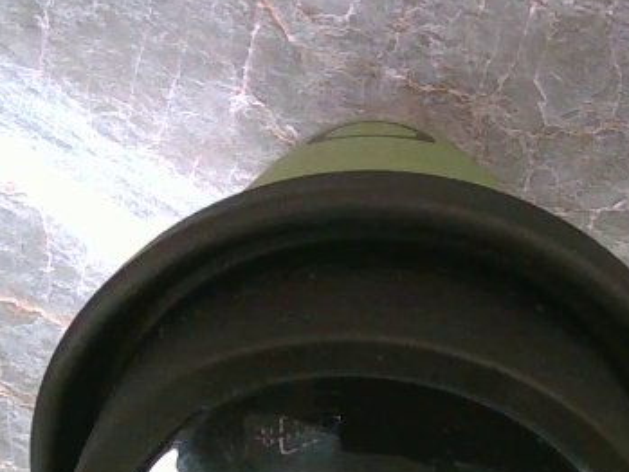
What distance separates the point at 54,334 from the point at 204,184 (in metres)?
0.07

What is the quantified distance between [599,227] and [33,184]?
0.505 ft

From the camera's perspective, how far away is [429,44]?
0.17m

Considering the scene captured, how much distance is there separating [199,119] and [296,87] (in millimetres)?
27

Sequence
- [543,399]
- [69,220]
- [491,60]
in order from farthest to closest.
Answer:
[69,220] > [491,60] > [543,399]

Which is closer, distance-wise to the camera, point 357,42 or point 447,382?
point 447,382

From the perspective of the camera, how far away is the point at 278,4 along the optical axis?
174mm

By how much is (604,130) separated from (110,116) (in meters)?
0.13

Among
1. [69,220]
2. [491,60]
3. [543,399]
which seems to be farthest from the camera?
[69,220]

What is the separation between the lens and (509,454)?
7.2 centimetres

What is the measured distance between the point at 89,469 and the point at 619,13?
0.510ft

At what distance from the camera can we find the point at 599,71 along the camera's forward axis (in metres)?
0.17

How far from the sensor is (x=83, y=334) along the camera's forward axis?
86 mm

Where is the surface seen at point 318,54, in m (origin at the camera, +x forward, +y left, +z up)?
(0.178, -0.001, 0.045)

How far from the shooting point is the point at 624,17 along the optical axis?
0.17 meters

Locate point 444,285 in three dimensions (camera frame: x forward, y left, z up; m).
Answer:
(0.074, -0.014, -0.005)

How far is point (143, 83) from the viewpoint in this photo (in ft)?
0.60

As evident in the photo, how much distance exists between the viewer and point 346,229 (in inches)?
3.06

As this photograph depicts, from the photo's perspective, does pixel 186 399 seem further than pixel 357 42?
No

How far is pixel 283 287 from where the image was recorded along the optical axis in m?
0.08

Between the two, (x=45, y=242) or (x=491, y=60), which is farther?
(x=45, y=242)

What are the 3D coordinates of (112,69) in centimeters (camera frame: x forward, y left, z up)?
(18.4, 5.1, 4.2)
